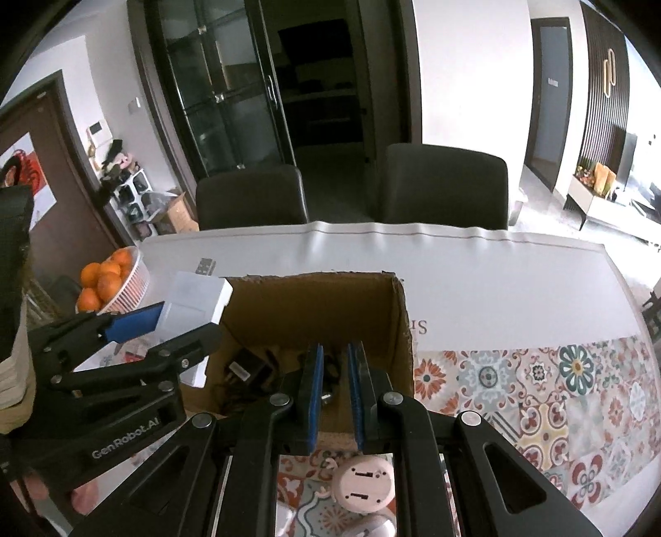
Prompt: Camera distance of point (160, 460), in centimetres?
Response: It's 5 centimetres away.

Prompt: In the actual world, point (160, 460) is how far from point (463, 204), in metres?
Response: Straight line: 0.74 metres.

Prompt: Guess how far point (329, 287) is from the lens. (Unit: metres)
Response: 0.25 metres or so.

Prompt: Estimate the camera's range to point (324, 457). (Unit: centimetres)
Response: That's 26 centimetres.

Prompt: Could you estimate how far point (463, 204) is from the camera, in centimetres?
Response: Depth: 61 centimetres.

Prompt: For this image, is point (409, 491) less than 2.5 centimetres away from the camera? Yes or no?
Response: No.

